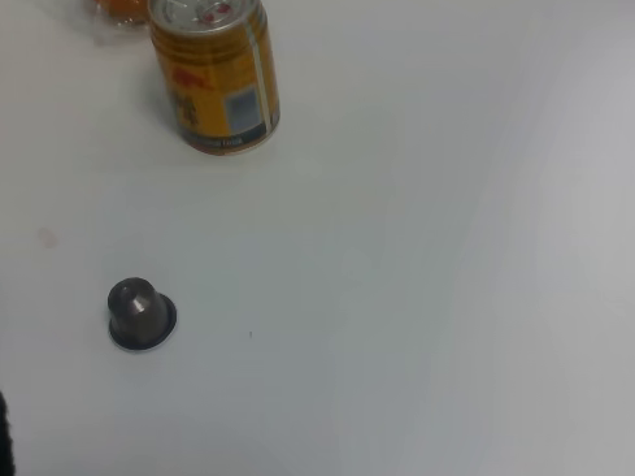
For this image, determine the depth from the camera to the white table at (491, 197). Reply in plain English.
The white table at (491, 197) sits 46.5 cm from the camera.
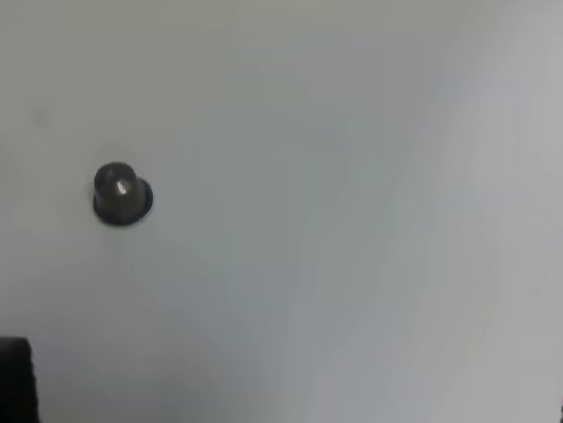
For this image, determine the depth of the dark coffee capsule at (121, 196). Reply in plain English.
The dark coffee capsule at (121, 196) sits 37.6 cm from the camera.
